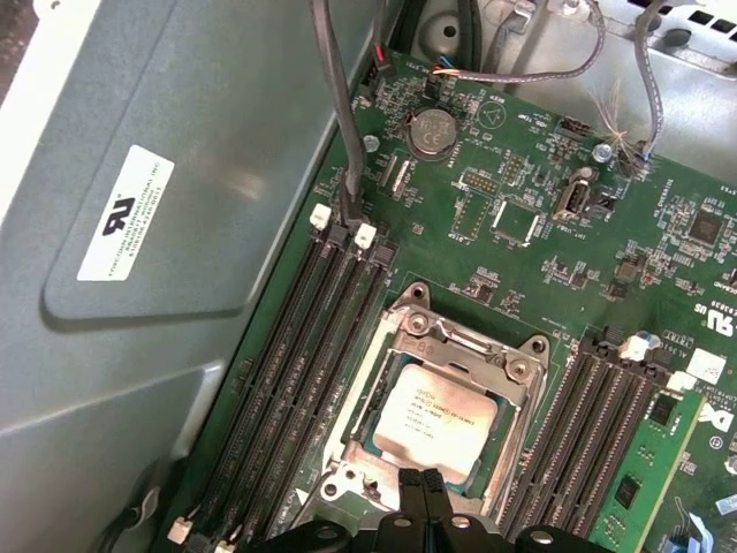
Query: Looking at this photo, is the point at (575, 104) or the point at (347, 48) farther from where the picture was taken?
a) the point at (575, 104)
b) the point at (347, 48)
Result: a
Query: Say the depth of the green motherboard at pixel (518, 230).
a) 196mm
b) 791mm
c) 394mm
d) 98mm
Result: a
Query: Who's farther from the camera here, the point at (608, 173) or the point at (123, 245)?
a) the point at (123, 245)
b) the point at (608, 173)
Result: b
Query: Need the camera-distance difference: the point at (363, 462) minus the point at (143, 399).
a) 166mm
b) 104mm
c) 65mm
d) 41mm
Result: d
Query: Say how far the cpu cover at pixel (461, 343) is from the green motherboard at pixel (518, 230).
a) 55mm
b) 32mm
c) 11mm
d) 19mm
Result: a
Query: How far is the point at (363, 462) away from the point at (385, 423)?
Result: 20mm.
Query: How far off is the cpu cover at pixel (461, 343) from whoever took this picture?
a) 404mm
b) 191mm
Result: b
Query: What distance is the point at (385, 423) from the camera at?
a) 1493mm
b) 749mm
c) 376mm
d) 189mm
Result: d
